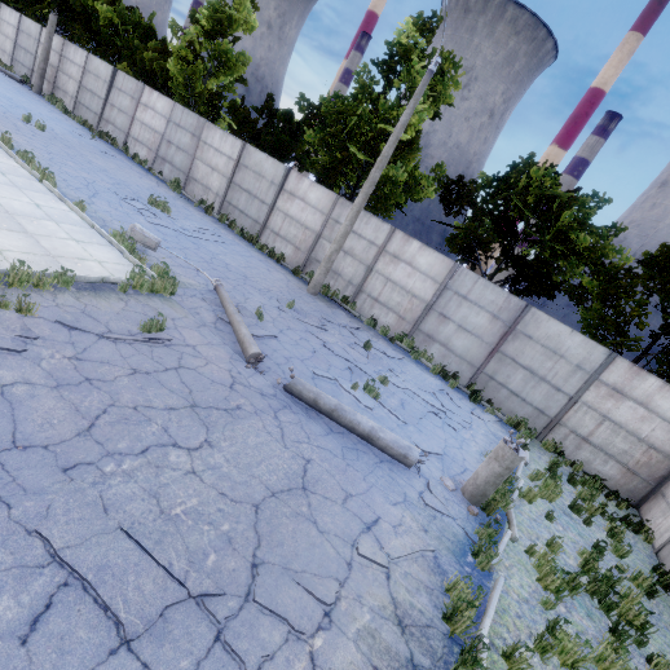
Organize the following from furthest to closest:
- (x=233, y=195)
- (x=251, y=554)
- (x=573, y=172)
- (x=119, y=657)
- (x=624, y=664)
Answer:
1. (x=573, y=172)
2. (x=233, y=195)
3. (x=624, y=664)
4. (x=251, y=554)
5. (x=119, y=657)

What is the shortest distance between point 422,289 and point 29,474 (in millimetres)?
14444

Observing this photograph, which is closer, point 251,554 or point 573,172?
point 251,554

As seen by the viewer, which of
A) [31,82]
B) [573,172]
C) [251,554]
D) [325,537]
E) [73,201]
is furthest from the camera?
[573,172]

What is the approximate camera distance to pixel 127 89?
78.4ft

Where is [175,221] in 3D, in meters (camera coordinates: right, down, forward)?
(-6.23, -4.35, 15.86)

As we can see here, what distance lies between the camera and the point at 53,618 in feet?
10.0

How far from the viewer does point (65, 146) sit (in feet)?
57.4

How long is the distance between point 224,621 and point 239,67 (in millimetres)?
27655

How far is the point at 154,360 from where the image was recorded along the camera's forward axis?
22.8 ft

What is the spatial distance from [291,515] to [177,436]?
1.92 metres

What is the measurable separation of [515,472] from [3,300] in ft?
35.8

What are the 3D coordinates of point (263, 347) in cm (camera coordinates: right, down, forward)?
(-174, 31, 980)

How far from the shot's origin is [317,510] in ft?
19.1

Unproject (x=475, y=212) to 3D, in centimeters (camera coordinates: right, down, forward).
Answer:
(722, -631, 2250)

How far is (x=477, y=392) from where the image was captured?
15.7 m

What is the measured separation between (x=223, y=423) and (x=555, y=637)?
17.9 feet

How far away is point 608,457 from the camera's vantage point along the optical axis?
13966 mm

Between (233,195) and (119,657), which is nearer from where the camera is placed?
(119,657)

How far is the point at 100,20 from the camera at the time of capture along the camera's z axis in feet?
100

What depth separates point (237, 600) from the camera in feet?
13.0

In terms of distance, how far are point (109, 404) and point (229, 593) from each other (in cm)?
301

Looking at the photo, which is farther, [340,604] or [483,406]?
[483,406]
